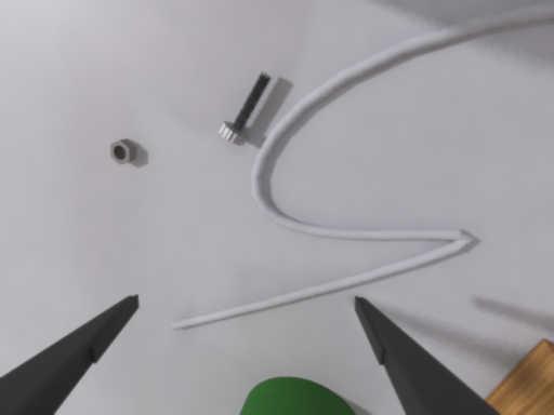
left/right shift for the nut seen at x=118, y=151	left by 8 centimeters
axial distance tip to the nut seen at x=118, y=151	8 centimeters
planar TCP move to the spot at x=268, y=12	right by 1 centimeter and up by 12 centimeters
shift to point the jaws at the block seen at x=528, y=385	right by 13 centimeters and down by 5 centimeters
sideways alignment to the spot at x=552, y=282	right by 14 centimeters
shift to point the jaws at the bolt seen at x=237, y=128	left by 1 centimeter and up by 7 centimeters
